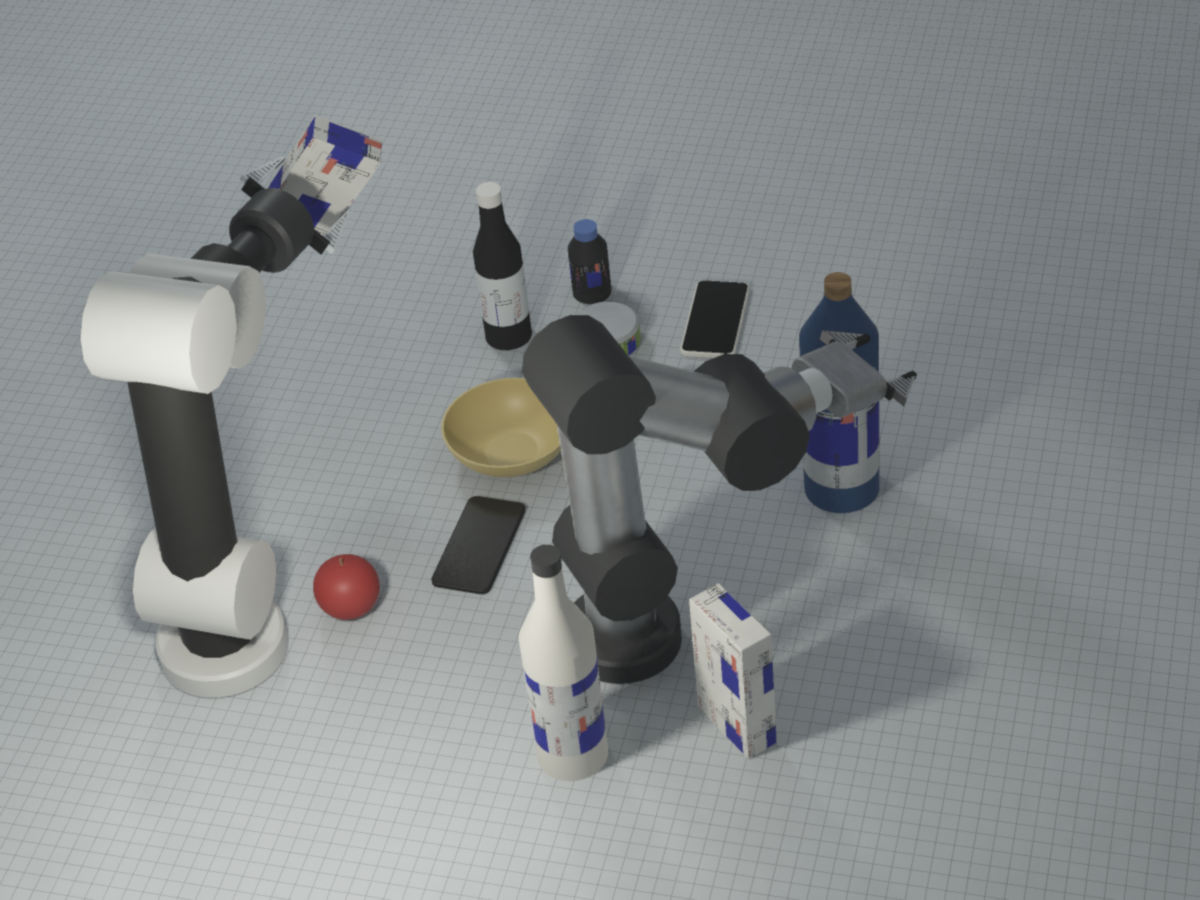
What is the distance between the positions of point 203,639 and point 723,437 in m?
0.643

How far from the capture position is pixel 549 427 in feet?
9.742

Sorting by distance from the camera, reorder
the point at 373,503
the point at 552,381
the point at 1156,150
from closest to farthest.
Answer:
the point at 552,381, the point at 373,503, the point at 1156,150

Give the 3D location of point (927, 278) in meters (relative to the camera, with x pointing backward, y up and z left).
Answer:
(-3.137, 0.219, -0.418)

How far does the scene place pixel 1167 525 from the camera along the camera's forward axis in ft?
9.133

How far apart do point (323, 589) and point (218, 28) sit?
4.174 ft

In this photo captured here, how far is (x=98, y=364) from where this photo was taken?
246.7 centimetres

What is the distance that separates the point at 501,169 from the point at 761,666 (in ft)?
3.639

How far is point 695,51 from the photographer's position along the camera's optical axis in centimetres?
355.3

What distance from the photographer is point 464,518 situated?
2873mm

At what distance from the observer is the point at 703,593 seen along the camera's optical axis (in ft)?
8.302

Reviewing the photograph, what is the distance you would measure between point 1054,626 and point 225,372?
937 mm

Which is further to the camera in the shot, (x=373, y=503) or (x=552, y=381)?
(x=373, y=503)

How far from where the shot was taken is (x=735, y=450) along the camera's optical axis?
2.445 m

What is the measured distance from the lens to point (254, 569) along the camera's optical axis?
2657 millimetres

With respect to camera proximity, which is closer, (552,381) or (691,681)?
(552,381)

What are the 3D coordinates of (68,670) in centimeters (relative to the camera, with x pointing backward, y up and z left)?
(-275.9, -24.8, 59.7)

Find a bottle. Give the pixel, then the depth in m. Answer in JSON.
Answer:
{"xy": [562, 676], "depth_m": 2.471}
